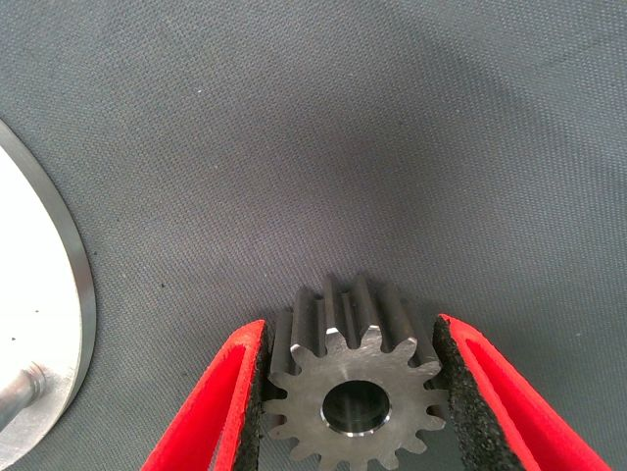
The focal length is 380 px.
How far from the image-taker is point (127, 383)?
11.0 centimetres

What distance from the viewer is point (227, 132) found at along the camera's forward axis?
0.298 ft

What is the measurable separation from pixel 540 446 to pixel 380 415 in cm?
3.2

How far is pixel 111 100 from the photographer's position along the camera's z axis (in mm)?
87

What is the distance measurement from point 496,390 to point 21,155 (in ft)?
0.378

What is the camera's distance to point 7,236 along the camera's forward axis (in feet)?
0.292

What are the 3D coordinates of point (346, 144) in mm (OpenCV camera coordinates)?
(7, -24, 93)

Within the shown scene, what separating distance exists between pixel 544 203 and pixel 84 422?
14.7 cm

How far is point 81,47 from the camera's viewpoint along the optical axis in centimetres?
8.4

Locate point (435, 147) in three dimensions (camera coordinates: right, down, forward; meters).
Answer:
(0.030, -0.024, 0.094)

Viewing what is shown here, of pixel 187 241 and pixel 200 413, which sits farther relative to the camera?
pixel 187 241

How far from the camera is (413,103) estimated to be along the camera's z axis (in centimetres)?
9.1

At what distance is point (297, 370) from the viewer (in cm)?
8.0

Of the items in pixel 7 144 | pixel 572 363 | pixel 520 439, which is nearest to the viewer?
pixel 520 439

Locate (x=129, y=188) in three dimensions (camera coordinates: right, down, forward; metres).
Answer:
(-0.046, -0.013, 0.093)

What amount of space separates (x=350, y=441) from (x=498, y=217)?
68 millimetres

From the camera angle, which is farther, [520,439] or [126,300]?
[126,300]

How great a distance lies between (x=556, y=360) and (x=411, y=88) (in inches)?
3.68

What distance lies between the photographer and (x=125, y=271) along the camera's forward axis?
0.100 metres

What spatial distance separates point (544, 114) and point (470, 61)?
0.077 ft

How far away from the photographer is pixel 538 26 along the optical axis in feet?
0.287

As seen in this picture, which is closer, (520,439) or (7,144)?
(520,439)

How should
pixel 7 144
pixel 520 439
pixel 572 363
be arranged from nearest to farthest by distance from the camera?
pixel 520 439 → pixel 7 144 → pixel 572 363
